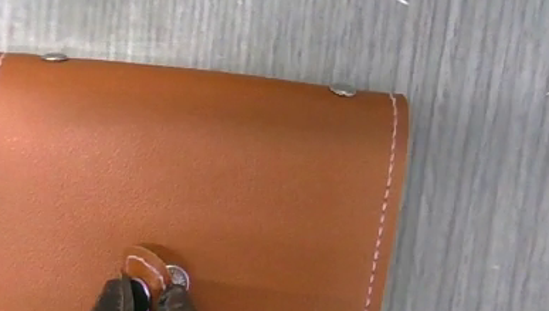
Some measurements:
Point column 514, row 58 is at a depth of 7.0 inches.
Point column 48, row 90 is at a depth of 5.7 inches.
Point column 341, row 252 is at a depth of 6.1 inches.
